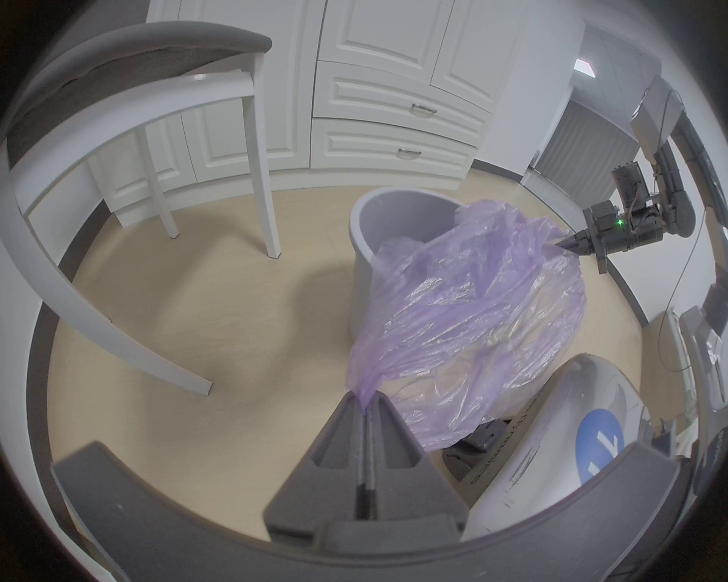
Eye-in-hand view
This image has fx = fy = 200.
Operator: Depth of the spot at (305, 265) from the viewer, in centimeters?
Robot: About 46.1 centimeters from the camera.
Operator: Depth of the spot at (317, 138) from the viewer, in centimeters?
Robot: About 54.6 centimeters from the camera.
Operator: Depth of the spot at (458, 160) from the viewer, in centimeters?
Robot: About 78.1 centimeters from the camera.
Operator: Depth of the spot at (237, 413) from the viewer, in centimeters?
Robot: About 25.4 centimeters from the camera.
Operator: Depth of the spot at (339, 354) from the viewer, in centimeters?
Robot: About 34.9 centimeters from the camera.
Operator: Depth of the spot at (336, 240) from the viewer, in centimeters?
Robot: About 53.4 centimeters from the camera.
